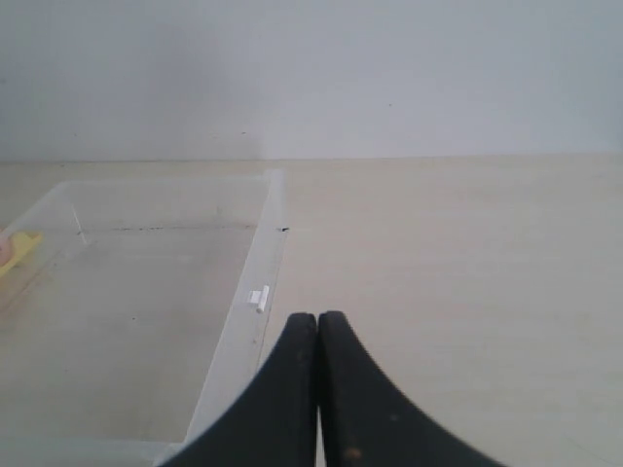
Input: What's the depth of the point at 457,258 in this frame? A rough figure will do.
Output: 18 inches
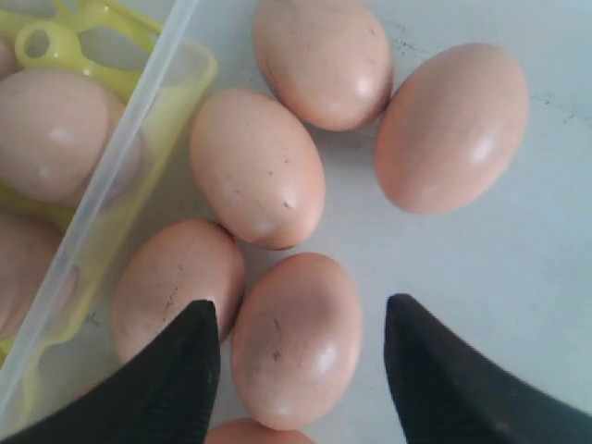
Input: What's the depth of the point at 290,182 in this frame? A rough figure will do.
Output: 5 inches
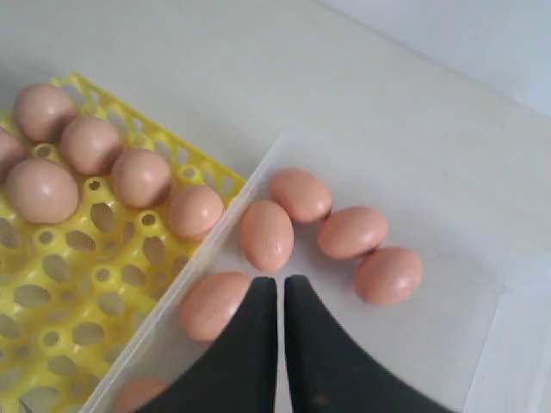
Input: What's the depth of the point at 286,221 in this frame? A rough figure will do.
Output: 13 inches
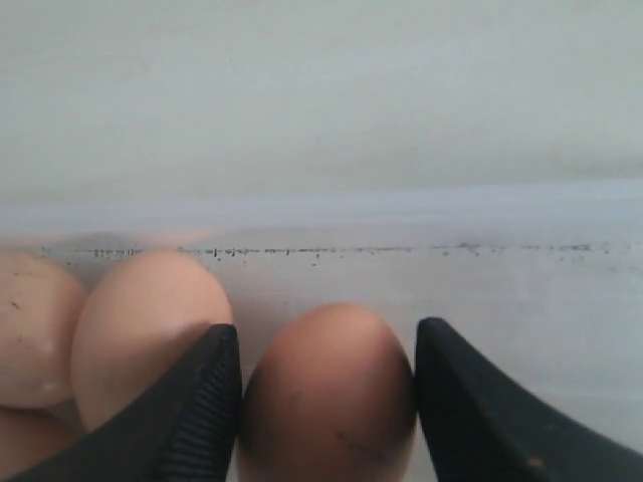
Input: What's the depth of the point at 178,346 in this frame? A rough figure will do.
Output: 5 inches
